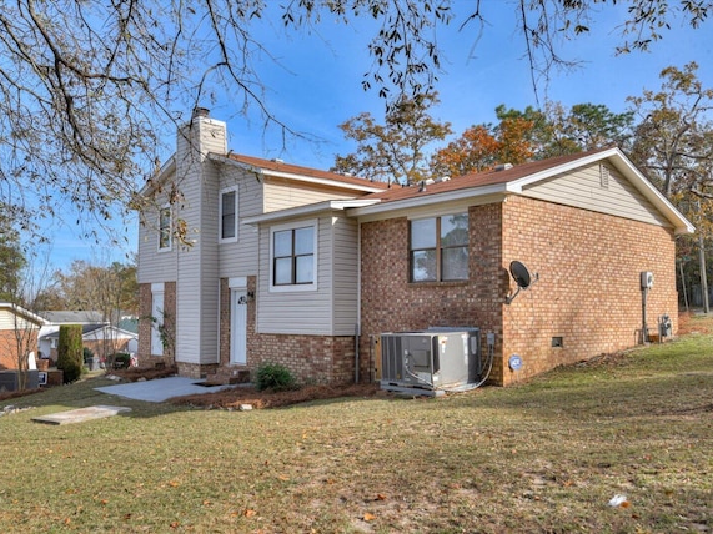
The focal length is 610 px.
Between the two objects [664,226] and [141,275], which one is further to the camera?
[141,275]

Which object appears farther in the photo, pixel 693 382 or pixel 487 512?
pixel 693 382

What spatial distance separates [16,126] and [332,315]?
7714 millimetres

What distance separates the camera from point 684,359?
1179 centimetres

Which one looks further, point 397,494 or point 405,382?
point 405,382

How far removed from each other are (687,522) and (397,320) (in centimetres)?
899

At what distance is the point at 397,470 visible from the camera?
5.56 metres

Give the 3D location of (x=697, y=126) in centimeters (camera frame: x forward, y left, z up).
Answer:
(2650, -1487, 613)

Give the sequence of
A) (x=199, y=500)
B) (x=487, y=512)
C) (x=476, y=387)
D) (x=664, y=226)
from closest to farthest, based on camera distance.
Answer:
(x=487, y=512) → (x=199, y=500) → (x=476, y=387) → (x=664, y=226)

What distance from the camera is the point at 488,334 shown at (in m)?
11.0

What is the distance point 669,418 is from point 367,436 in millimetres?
3410

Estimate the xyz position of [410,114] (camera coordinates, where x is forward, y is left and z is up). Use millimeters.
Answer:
(5791, -513, 1460)

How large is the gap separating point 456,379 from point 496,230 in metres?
2.80

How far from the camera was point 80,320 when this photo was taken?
144 feet

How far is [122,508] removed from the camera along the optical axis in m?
5.13

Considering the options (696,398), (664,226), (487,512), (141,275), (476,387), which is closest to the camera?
(487,512)

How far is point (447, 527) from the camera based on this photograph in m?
4.10

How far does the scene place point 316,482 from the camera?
18.0 ft

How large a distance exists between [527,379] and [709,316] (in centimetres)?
1693

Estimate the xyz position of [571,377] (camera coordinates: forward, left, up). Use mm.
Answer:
(11239, -3976, -2046)

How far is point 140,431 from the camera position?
29.9ft

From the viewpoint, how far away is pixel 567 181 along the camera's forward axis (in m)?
12.6

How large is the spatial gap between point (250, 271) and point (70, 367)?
431 inches
